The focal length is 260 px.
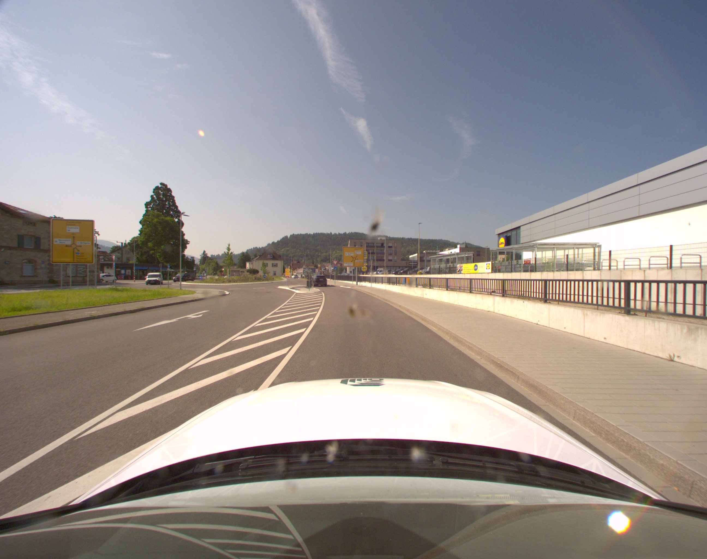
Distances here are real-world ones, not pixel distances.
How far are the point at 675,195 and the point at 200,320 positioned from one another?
2662cm

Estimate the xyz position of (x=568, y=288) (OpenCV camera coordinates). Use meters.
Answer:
(13.48, 0.69, 16.93)

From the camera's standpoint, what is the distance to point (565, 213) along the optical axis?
25.3 metres

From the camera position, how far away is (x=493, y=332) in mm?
6689

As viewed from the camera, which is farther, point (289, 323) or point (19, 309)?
point (19, 309)

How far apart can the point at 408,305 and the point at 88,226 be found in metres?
26.9

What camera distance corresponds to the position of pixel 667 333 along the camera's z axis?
4.52m

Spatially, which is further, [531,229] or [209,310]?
[531,229]

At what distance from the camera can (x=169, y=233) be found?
69805 mm

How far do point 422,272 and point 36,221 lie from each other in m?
54.4

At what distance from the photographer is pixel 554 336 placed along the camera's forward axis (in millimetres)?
6219

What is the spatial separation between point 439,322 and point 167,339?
757 cm

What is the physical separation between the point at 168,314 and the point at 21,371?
7.72 meters

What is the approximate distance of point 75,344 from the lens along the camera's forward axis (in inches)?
254

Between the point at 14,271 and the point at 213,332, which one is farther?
the point at 14,271

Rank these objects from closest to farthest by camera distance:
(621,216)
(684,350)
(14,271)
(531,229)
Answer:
(684,350)
(621,216)
(531,229)
(14,271)

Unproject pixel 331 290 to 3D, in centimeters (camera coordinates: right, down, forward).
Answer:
(-297, 132, 2917)

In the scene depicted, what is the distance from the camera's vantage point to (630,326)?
17.0 ft

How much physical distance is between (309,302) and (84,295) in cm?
1459

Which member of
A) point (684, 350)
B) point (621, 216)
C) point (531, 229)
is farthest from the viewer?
point (531, 229)

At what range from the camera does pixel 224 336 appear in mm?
6988

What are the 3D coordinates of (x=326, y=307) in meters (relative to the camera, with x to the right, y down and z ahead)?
(-1.70, 1.54, 13.83)

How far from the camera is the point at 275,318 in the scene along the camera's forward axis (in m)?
10.0
